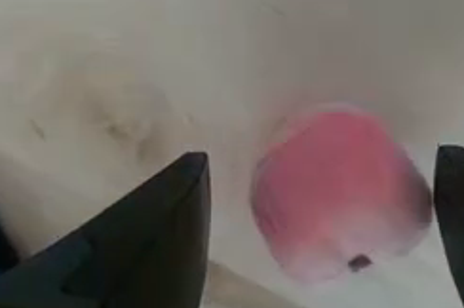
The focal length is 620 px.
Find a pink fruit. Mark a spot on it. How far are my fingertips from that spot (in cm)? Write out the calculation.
Where the fingertips would meet: pixel (320, 176), depth ~ 11.0 cm
Pink fruit: pixel (339, 185), depth ~ 10.8 cm
Ahead = object depth - fingertip depth = 10.8 - 11.0 = -0.2 cm
Right of the fingertips ~ 0.3 cm
Down from the fingertips ~ 0.1 cm
Straight-line distance = sqrt(ahead**2 + right**2 + down**2) = sqrt((-0.2)**2 + 0.3**2 + 0.1**2) = 0.4 cm
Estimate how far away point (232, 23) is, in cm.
12.5
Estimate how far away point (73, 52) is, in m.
0.124
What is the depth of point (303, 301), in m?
0.138
